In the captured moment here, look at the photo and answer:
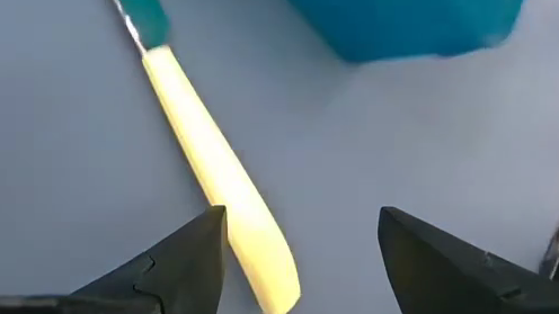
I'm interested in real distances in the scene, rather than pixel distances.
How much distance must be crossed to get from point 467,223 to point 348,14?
0.16 m

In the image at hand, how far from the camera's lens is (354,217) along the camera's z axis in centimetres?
18.0

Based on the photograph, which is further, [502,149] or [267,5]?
[502,149]

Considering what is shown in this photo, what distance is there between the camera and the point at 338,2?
0.480 ft

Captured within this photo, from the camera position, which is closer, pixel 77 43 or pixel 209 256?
pixel 209 256

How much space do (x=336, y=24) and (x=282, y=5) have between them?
0.03 meters

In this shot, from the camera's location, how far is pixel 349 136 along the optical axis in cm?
17.9

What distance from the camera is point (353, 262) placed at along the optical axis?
0.587ft

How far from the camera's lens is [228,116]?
14.4cm

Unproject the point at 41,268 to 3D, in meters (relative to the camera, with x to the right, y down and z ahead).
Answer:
(-0.072, 0.034, 0.108)

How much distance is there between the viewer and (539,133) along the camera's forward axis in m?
0.29

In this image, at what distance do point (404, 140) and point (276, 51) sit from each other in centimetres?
9.0

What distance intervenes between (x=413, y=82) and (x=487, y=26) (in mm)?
80

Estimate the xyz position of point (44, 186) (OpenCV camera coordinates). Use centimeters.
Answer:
(-7.2, 0.9, 10.9)

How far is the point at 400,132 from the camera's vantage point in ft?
0.66

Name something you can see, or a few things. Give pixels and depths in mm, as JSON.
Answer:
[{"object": "cream-handled knife", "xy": [218, 177], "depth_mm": 124}]

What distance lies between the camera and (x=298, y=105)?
0.16m
